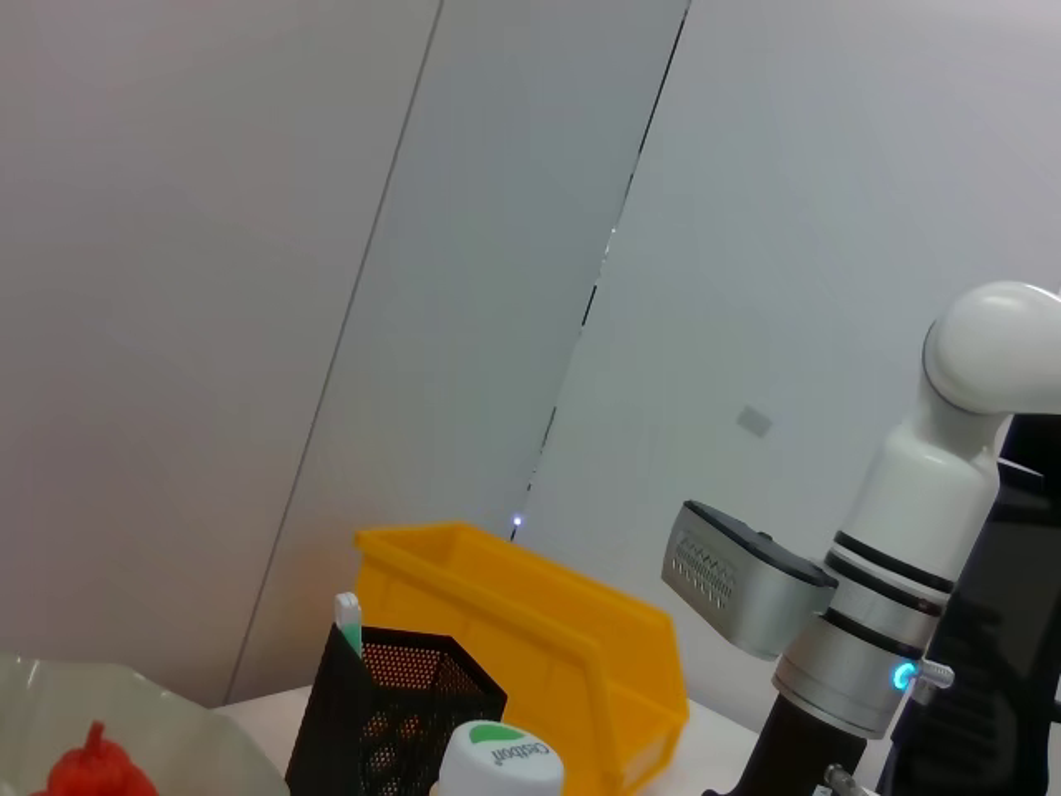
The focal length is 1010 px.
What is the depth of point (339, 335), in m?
0.659
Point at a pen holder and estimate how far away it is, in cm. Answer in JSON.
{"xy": [385, 712], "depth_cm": 45.9}
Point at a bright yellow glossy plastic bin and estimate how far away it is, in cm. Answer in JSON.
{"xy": [581, 655], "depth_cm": 58.5}
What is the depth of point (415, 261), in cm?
71.0
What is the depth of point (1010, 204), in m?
0.864
